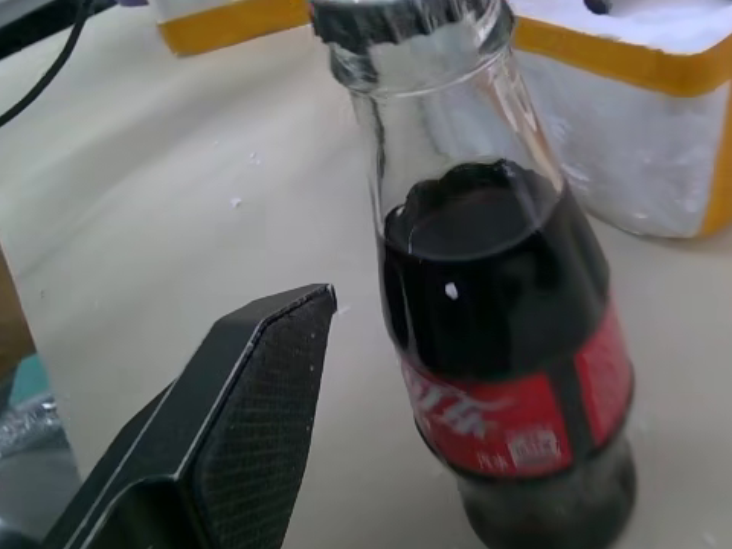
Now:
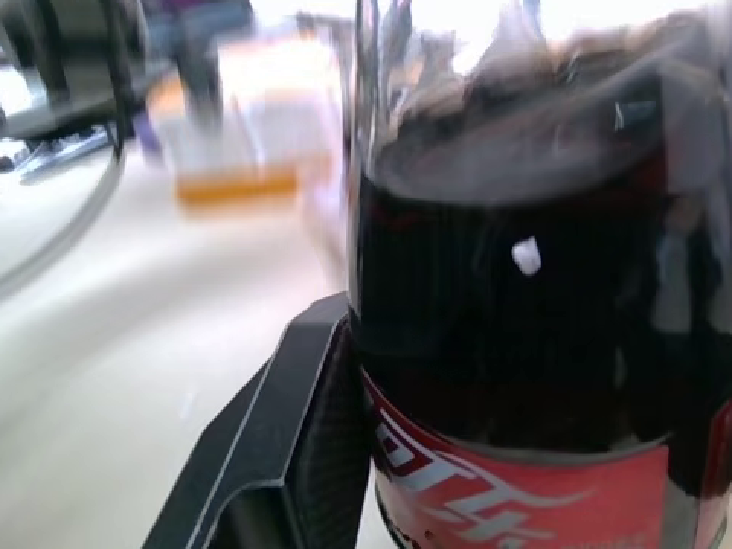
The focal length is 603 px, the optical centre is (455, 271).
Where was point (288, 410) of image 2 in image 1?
on the gripper
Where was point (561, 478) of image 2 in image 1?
moved
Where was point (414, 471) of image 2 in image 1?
on the gripper
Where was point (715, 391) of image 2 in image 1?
on the gripper
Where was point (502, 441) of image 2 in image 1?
on the gripper
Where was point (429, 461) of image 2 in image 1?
on the gripper
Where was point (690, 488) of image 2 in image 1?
on the gripper
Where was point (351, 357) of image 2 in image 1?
on the gripper
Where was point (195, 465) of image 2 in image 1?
on the gripper
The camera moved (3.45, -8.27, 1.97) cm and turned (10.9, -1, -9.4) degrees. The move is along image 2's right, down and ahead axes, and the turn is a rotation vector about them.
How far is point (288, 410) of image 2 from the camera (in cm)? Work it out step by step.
Same point in image 1: it moves with the camera, so can't triangulate
Estimated depth ~ 6.4 cm
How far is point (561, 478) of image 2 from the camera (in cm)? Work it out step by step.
Same point in image 1: it moved, so can't triangulate
Estimated depth ~ 6.1 cm
